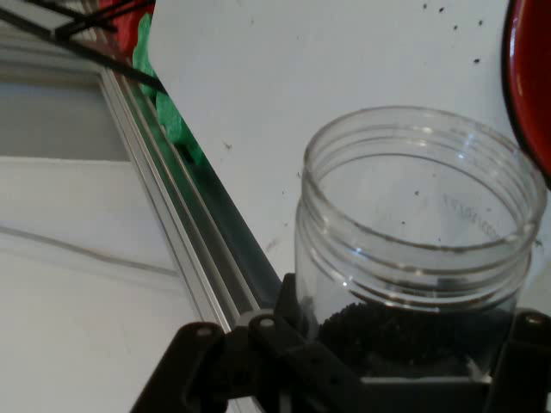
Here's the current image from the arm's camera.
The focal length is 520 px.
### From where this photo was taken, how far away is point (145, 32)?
The depth is 0.911 metres.

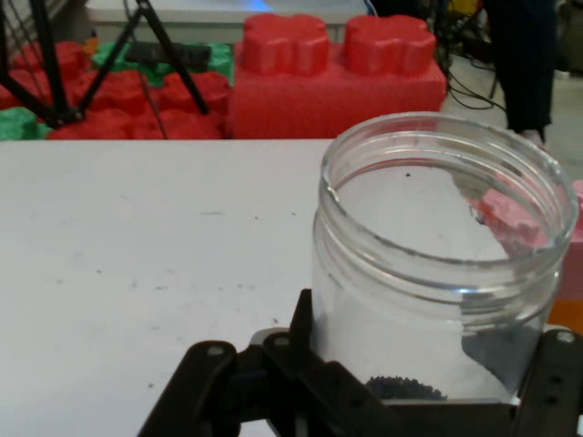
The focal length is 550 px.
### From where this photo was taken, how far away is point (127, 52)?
The depth is 1.097 metres.

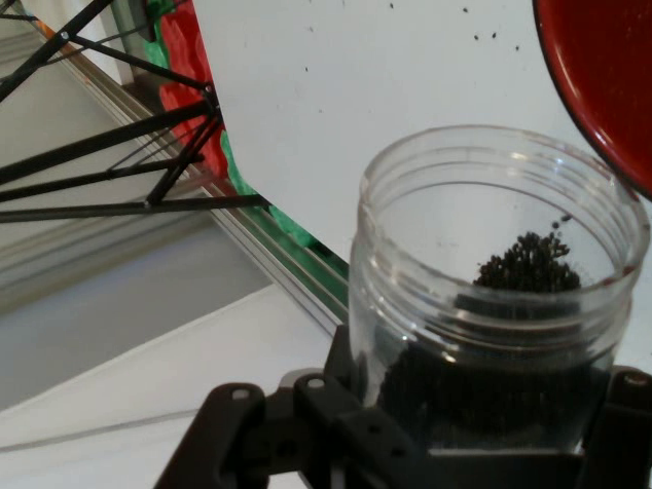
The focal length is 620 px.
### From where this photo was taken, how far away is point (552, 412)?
The depth is 0.133 metres.

